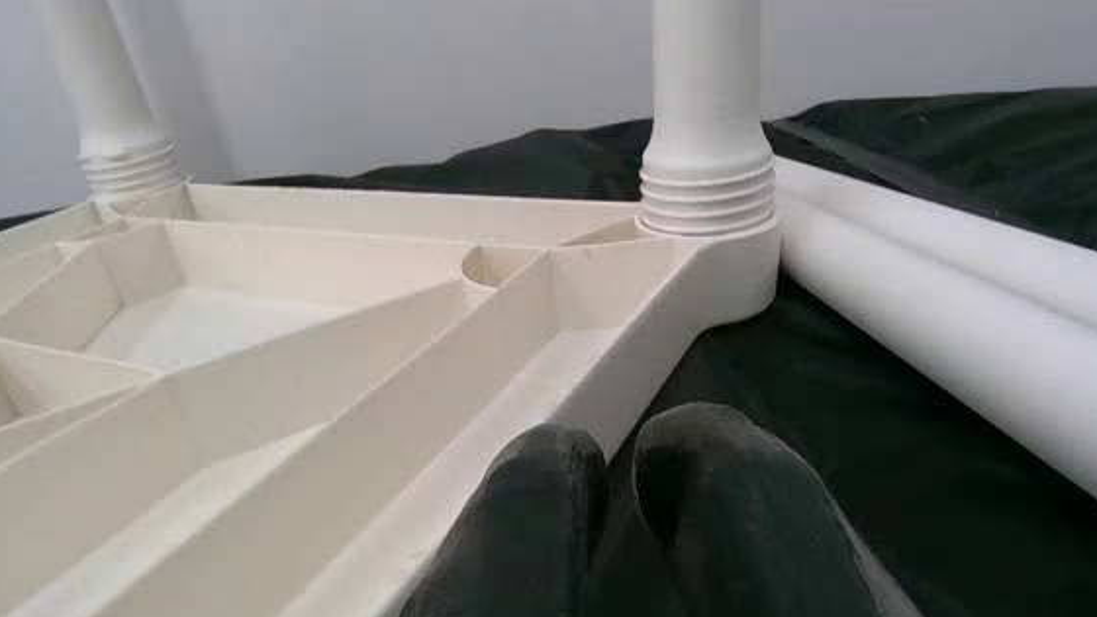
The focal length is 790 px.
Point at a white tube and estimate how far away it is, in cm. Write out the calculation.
Pixel: (706, 159)
Endpoints: (655, 69), (759, 69)
Apparent span = 759 - 655 = 104 px
Real span ≈ 2.9 cm
Depth = focal length · real span / apparent span = 790 · 2.9 / 104 = 22.0 cm
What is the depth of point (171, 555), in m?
0.15
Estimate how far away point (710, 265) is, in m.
0.25
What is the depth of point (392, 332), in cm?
24.8
